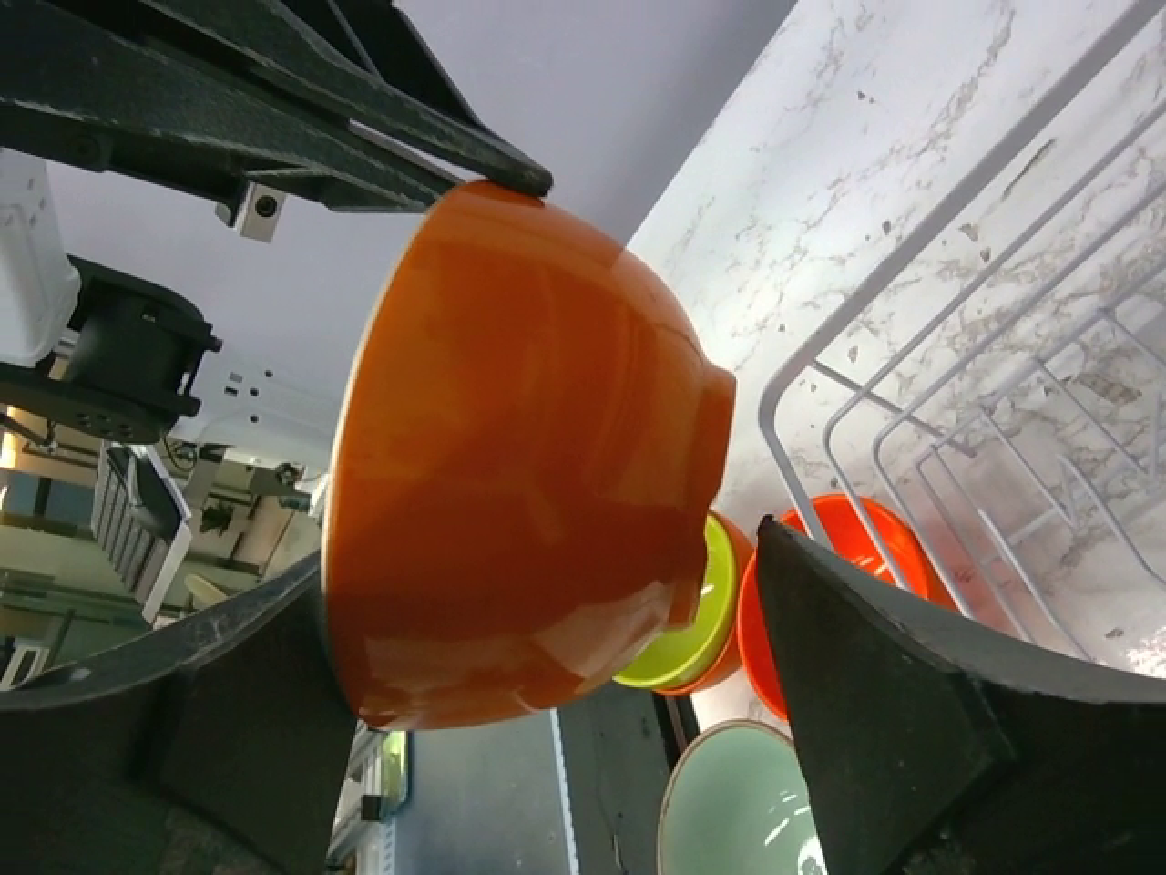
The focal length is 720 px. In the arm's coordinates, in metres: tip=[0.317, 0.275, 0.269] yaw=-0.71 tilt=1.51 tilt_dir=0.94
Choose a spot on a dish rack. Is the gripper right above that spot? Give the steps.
Dish rack: pixel (1010, 411)
Going straight down, the gripper lands at: (1114, 711)
Gap right in the image ≈ 0.010 m (as if seen from straight overhead; perspective puts the point's pixel left of the landing spot)
Gap up in the image ≈ 0.138 m
Image right, in the arm's axes = (cos(yaw), sin(yaw)) = (cos(-0.71), sin(-0.71)) = (0.758, -0.652)
Image up, in the arm's axes = (-sin(yaw), cos(yaw)) = (0.652, 0.758)
Move = gap right · image right + gap up · image up = 0.010 · (0.758, -0.652) + 0.138 · (0.652, 0.758) = (0.098, 0.098) m
New position = tip + move = (0.317, 0.275) + (0.098, 0.098) = (0.415, 0.373) m
Length of the move = √(0.098² + 0.098²) = 0.139 m
Lined up (within 0.02 m)? 0.139 ≥ 0.02, so no
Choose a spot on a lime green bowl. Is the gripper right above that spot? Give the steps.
Lime green bowl: pixel (678, 657)
Going straight down, the gripper lands at: (1114, 711)
Gap right in the image ≈ -0.185 m
Gap up in the image ≈ 0.062 m
Image right, in the arm's axes = (cos(yaw), sin(yaw)) = (cos(-0.71), sin(-0.71)) = (0.758, -0.652)
Image up, in the arm's axes = (-sin(yaw), cos(yaw)) = (0.652, 0.758)
Move = gap right · image right + gap up · image up = -0.185 · (0.758, -0.652) + 0.062 · (0.652, 0.758) = (-0.100, 0.168) m
New position = tip + move = (0.317, 0.275) + (-0.100, 0.168) = (0.217, 0.443) m
Length of the move = √((-0.100)² + 0.168²) = 0.196 m
Lined up (within 0.02 m)? 0.196 ≥ 0.02, so no
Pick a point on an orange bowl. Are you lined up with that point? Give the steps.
Orange bowl: pixel (532, 442)
Going straight down, the gripper lands at: (1114, 711)
Gap right in the image ≈ 0.035 m (as if seen from straight overhead; perspective puts the point's pixel left of the landing spot)
Gap up in the image ≈ -0.008 m (as if seen from straight overhead; perspective puts the point's pixel above the landing spot)
Image right, in the arm's axes = (cos(yaw), sin(yaw)) = (cos(-0.71), sin(-0.71)) = (0.758, -0.652)
Image up, in the arm's axes = (-sin(yaw), cos(yaw)) = (0.652, 0.758)
Move = gap right · image right + gap up · image up = 0.035 · (0.758, -0.652) + (-0.008) · (0.652, 0.758) = (0.021, -0.029) m
New position = tip + move = (0.317, 0.275) + (0.021, -0.029) = (0.338, 0.246) m
Length of the move = √(0.021² + (-0.029)²) = 0.036 m
Lined up (within 0.02 m)? 0.036 ≥ 0.02, so no
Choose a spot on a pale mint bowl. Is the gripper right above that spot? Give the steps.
Pale mint bowl: pixel (735, 815)
Going straight down, the gripper lands at: (1114, 711)
Gap right in the image ≈ -0.179 m
Gap up in the image ≈ -0.018 m
Image right, in the arm's axes = (cos(yaw), sin(yaw)) = (cos(-0.71), sin(-0.71)) = (0.758, -0.652)
Image up, in the arm's axes = (-sin(yaw), cos(yaw)) = (0.652, 0.758)
Move = gap right · image right + gap up · image up = -0.179 · (0.758, -0.652) + (-0.018) · (0.652, 0.758) = (-0.147, 0.103) m
New position = tip + move = (0.317, 0.275) + (-0.147, 0.103) = (0.170, 0.378) m
Length of the move = √((-0.147)² + 0.103²) = 0.179 m
Lined up (within 0.02 m)? 0.179 ≥ 0.02, so no
